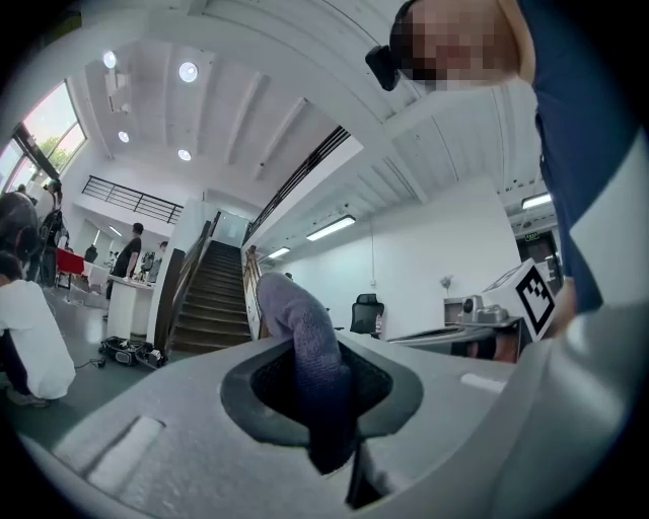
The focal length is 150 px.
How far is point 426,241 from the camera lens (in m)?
1.83

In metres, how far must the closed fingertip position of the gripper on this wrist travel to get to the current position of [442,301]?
2.00

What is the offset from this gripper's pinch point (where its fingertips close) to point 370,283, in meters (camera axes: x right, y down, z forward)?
(0.763, 0.365, 2.265)

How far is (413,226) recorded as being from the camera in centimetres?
203.0

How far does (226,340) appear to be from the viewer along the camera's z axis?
1.91 m

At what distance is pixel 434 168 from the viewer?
5.150 feet

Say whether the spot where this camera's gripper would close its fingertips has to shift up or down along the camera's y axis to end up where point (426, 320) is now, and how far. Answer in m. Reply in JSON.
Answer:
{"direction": "down", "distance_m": 0.715}

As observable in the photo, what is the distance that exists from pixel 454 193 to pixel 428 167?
1.685 ft

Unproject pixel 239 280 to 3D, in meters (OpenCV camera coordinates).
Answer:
(-2.118, 0.589, 3.621)

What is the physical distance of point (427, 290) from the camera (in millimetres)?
1666

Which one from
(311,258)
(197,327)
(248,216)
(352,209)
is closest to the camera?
(197,327)

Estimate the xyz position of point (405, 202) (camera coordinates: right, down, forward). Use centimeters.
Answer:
(132.8, -89.0, 221.3)

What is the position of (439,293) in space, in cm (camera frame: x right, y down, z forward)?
(139.2, 43.1, 153.8)

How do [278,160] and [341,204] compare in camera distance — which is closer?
[341,204]

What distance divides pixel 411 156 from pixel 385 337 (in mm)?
2373

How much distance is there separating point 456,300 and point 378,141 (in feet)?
6.02

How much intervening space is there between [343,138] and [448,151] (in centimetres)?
155.3

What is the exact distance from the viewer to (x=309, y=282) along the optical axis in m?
3.71

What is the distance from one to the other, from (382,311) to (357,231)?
1.58 metres

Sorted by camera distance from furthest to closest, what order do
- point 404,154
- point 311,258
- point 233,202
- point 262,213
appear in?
point 233,202 → point 262,213 → point 311,258 → point 404,154

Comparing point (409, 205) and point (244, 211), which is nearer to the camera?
point (409, 205)

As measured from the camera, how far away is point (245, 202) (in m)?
6.24

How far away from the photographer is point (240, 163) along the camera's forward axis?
545.5cm

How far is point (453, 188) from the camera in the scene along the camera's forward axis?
5.315 feet

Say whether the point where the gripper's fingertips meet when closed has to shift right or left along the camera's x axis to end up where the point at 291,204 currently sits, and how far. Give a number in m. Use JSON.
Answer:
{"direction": "left", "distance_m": 0.512}

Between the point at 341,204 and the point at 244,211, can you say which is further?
the point at 244,211

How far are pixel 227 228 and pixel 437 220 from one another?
8.31 m
